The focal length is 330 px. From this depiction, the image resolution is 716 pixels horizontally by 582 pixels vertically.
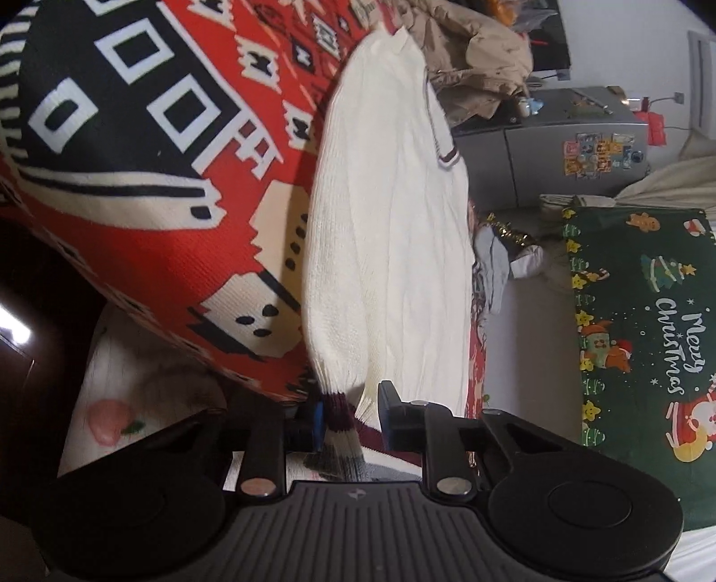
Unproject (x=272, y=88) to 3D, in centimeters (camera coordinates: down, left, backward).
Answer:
(-10.9, 4.1, -13.2)

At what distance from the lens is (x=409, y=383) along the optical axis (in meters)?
0.254

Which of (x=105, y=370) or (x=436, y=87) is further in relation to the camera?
(x=436, y=87)

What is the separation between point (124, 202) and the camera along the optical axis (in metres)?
0.079

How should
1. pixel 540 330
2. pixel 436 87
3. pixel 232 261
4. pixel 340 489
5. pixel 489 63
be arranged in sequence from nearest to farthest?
pixel 340 489
pixel 232 261
pixel 489 63
pixel 436 87
pixel 540 330

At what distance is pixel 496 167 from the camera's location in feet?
4.955

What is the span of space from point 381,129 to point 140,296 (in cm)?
20.0

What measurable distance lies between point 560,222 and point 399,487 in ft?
5.792

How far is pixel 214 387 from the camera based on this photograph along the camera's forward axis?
12.27 inches

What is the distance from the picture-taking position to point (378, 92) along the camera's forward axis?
8.95 inches

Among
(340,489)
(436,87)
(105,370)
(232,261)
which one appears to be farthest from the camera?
(436,87)

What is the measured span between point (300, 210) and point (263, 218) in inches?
1.10

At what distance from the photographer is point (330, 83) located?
0.598 ft

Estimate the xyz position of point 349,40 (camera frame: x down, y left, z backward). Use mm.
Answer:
(-231, 7, -212)

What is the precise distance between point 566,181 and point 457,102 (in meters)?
0.938

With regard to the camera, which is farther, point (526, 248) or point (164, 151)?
point (526, 248)

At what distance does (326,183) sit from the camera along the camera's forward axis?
0.151 metres

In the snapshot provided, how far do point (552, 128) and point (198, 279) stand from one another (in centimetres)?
172.6

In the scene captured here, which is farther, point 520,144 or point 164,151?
point 520,144

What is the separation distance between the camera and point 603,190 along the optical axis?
1.357 metres

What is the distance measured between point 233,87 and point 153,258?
0.264 feet

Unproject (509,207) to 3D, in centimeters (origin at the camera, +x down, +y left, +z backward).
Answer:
(-60.0, -86.9, -170.1)

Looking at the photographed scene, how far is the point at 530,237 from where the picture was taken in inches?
59.55
